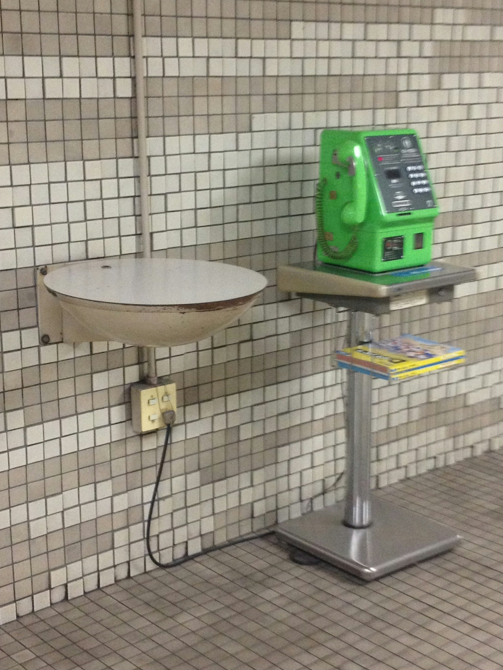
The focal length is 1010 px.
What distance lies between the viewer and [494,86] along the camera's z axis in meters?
3.75

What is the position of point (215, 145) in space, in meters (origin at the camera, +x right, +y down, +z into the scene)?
(-0.11, -0.56, 2.98)

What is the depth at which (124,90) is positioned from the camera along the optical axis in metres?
2.74

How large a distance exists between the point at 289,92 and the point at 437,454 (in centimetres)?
155

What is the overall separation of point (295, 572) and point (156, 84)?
150cm

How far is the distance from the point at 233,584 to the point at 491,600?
0.75 meters

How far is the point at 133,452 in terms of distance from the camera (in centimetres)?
296

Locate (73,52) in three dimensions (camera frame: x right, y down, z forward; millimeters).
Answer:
(-467, -742, 2630)

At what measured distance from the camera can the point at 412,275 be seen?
291cm

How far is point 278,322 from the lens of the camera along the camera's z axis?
10.7ft

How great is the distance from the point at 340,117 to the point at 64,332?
1.21 metres

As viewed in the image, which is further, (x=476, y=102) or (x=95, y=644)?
(x=476, y=102)

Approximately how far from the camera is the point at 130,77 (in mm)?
2750

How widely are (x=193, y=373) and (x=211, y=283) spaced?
0.65 meters

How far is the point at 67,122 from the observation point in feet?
8.71

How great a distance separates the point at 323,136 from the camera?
2.97 m

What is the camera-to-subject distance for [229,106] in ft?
9.79

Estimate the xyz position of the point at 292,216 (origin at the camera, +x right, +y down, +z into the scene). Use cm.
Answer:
(13, -38, 323)

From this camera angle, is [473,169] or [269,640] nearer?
[269,640]

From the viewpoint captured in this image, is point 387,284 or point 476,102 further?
point 476,102

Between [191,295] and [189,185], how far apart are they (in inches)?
28.9
